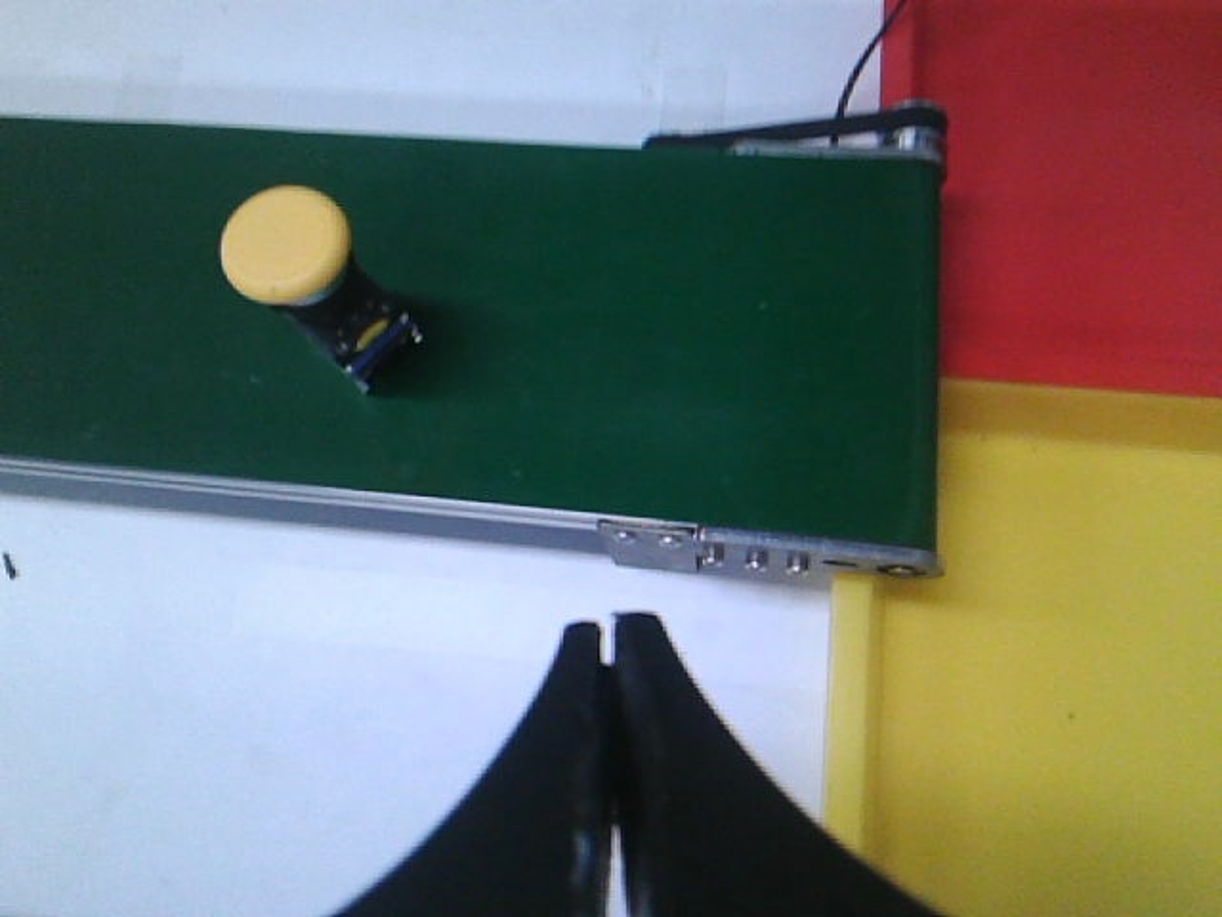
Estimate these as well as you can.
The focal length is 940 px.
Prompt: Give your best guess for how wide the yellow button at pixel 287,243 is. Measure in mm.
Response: 36

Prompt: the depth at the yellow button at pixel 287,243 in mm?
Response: 266

